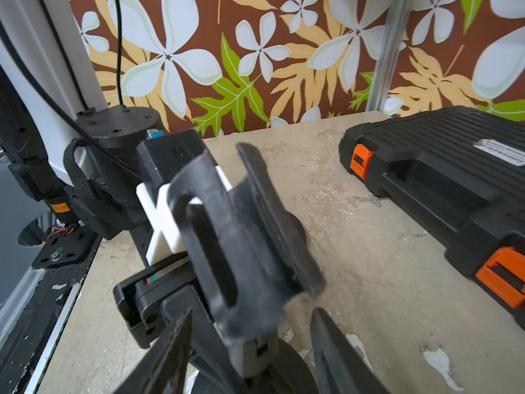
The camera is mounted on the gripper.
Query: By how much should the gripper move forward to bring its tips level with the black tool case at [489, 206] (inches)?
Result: Approx. 6.0in
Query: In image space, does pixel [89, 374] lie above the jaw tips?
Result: No
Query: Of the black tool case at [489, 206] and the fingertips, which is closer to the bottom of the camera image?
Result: The fingertips
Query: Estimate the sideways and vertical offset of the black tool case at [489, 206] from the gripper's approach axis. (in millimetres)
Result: Right: 265mm; down: 29mm
